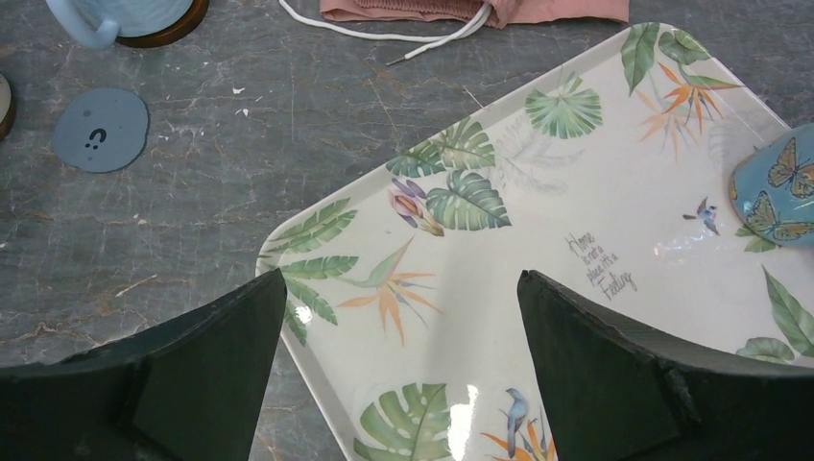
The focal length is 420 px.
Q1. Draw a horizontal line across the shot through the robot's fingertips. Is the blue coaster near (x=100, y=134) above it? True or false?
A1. True.

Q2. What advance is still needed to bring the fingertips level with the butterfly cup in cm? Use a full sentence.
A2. To be level with the butterfly cup, the gripper must still advance 14.1 centimeters.

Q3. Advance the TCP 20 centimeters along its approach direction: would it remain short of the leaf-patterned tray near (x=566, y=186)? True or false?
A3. false

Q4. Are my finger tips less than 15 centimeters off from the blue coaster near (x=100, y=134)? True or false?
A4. false

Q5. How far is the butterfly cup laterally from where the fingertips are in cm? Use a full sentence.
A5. The TCP must translate sideways to align with the butterfly cup, by 27.1 centimeters to the right.

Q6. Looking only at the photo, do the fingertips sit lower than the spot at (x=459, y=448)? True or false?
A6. False.

